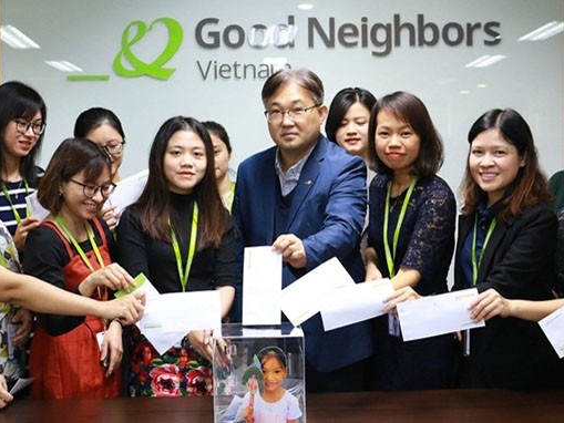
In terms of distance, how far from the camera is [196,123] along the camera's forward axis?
3025 millimetres

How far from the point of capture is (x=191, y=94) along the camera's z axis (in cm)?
521

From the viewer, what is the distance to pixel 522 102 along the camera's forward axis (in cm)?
519

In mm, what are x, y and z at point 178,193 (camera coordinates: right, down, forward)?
(-388, -69, 3006)

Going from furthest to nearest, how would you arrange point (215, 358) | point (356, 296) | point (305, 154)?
point (305, 154), point (356, 296), point (215, 358)

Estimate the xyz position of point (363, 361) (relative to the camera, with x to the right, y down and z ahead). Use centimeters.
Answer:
(32, 58, 307)

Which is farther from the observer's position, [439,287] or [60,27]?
[60,27]

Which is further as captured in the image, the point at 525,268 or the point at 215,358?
the point at 525,268

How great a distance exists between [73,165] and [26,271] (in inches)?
16.4

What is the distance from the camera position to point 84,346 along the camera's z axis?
2789 mm

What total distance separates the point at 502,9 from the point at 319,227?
2881 mm

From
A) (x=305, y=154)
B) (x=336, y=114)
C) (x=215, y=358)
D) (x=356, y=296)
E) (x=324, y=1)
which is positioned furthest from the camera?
(x=324, y=1)

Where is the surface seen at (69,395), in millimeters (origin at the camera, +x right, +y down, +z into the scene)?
(-734, 637, 2754)

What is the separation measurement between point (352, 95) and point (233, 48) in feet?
4.74

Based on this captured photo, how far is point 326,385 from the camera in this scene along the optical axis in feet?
9.95

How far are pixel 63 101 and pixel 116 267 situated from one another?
286 centimetres

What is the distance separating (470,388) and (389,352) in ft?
1.15

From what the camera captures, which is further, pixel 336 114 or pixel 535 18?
pixel 535 18

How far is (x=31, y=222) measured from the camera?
2973 millimetres

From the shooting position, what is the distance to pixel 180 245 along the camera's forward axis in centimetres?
289

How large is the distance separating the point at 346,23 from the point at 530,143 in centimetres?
258

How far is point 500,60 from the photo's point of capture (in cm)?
519

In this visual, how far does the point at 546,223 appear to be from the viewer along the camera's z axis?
269cm
